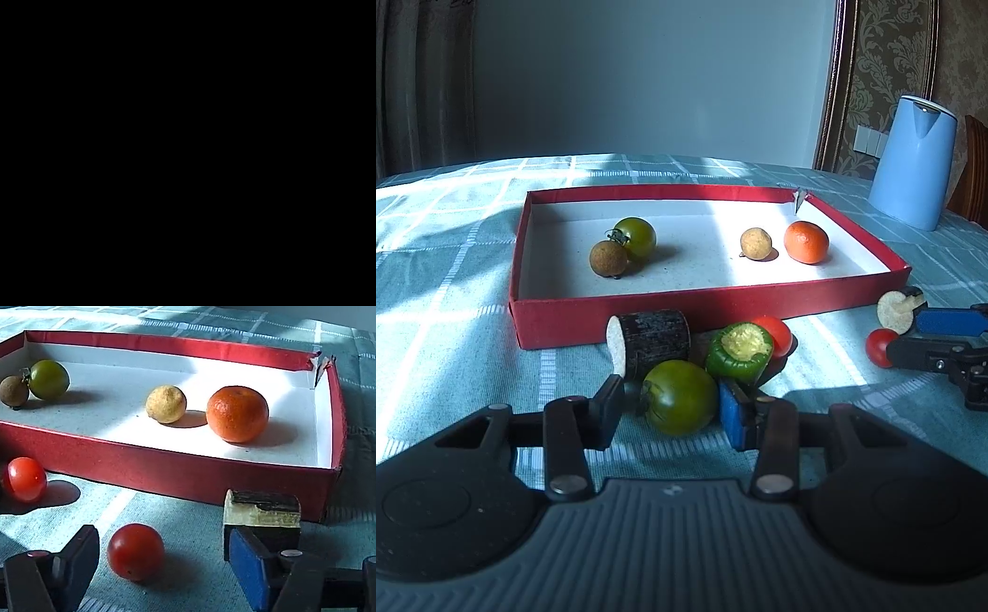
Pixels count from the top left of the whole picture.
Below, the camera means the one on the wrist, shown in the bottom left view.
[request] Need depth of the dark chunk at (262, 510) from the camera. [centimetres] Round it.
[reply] approx. 18 cm
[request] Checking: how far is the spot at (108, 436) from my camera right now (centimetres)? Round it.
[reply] approx. 28 cm
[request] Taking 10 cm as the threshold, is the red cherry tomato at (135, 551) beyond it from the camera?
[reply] yes
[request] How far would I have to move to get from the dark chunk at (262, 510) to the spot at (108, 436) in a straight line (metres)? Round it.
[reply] approx. 0.14 m
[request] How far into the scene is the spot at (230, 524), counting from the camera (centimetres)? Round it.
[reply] approx. 18 cm
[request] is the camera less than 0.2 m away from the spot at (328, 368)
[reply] no
